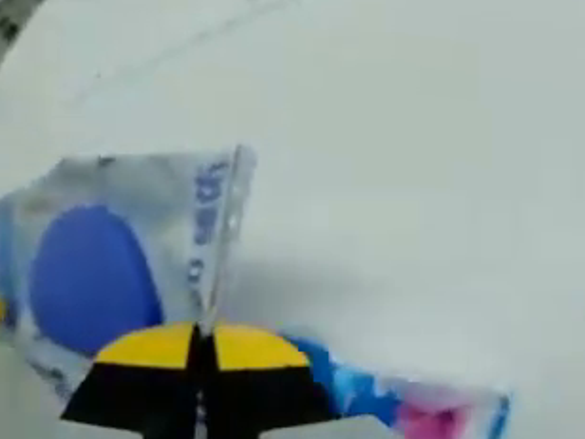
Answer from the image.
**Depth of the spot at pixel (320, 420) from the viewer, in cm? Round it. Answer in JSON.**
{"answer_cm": 7}

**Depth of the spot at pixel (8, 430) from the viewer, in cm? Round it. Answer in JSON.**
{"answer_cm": 22}

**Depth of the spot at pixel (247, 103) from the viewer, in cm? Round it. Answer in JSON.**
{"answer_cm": 27}

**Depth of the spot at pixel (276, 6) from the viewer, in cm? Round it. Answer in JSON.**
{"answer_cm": 30}

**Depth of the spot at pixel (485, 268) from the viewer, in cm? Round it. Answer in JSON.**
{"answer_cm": 16}

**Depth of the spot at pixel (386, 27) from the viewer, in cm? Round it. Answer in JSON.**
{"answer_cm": 24}

